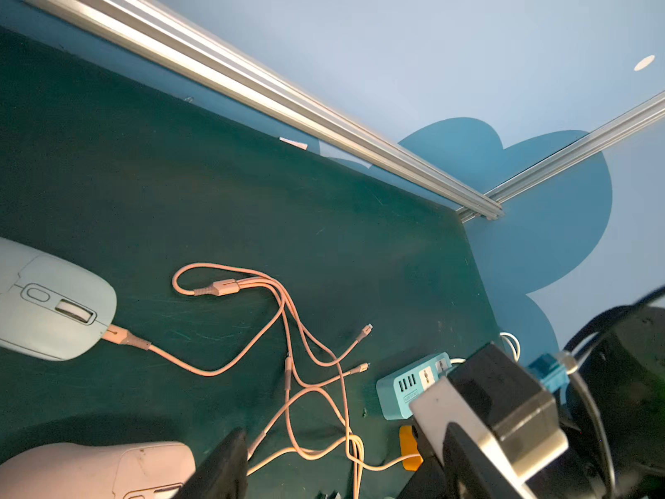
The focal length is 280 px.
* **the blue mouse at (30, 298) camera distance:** 18 cm.
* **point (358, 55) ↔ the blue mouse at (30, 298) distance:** 38 cm.
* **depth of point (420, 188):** 62 cm.
